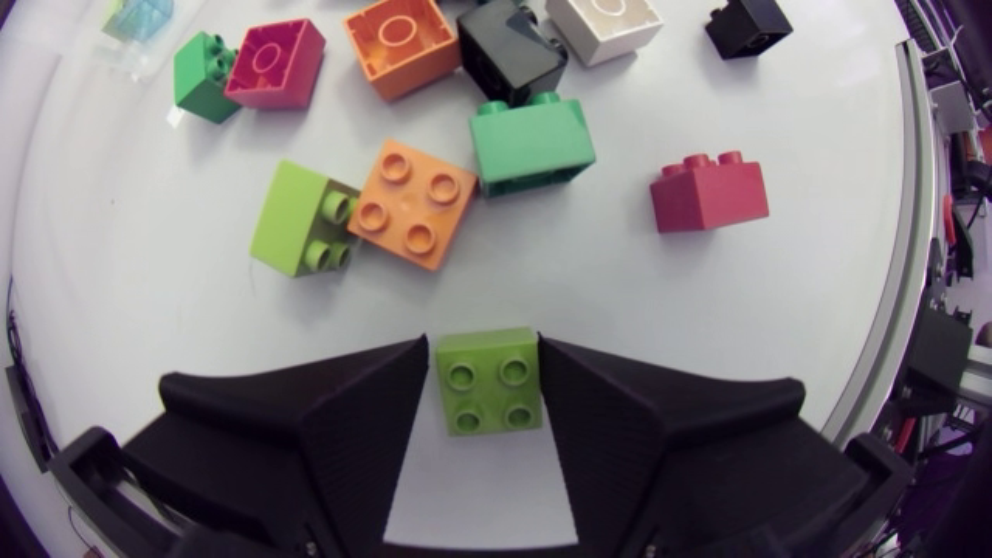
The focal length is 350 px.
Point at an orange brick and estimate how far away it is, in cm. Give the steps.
Location: (413, 205)
Edges: (389, 252), (434, 157)
Span in the image = √((434 - 389)² + (252 - 157)²) = 105 px
Physical span ≈ 3.2 cm
Distance = focal length · physical span / span in the image = 350 · 3.2 / 105 = 10.7 cm
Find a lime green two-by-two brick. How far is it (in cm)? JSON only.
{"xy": [489, 377], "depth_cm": 9.9}
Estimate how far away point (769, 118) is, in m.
0.117
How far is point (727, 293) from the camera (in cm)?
12.0
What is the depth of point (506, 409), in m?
0.098
